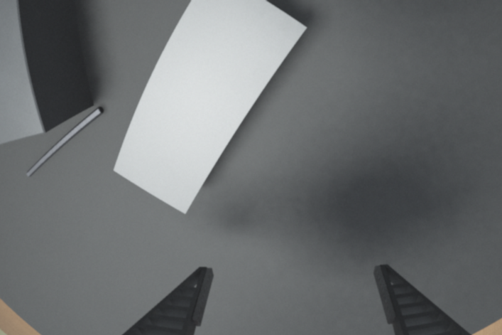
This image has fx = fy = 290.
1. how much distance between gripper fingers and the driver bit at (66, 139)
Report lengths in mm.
The driver bit at (66, 139) is 129 mm away.
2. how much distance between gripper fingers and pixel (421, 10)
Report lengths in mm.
Pixel (421, 10) is 121 mm away.
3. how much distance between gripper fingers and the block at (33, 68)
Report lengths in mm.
The block at (33, 68) is 133 mm away.
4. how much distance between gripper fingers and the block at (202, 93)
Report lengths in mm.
The block at (202, 93) is 81 mm away.
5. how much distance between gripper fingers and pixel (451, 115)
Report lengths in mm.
Pixel (451, 115) is 99 mm away.
